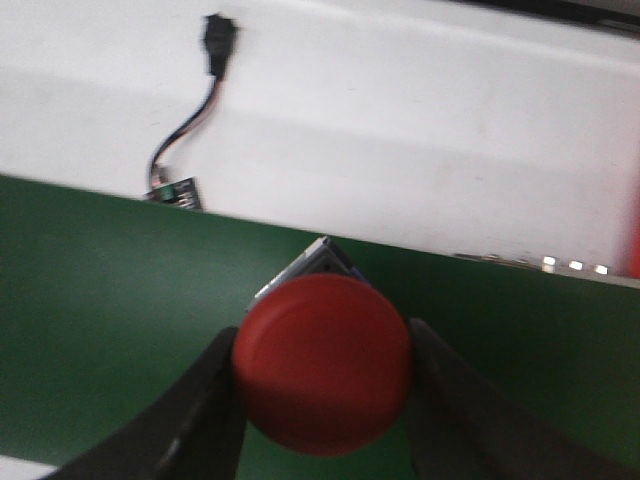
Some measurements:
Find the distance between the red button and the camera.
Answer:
9.5 centimeters.
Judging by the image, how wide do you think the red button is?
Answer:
3.4 centimeters.
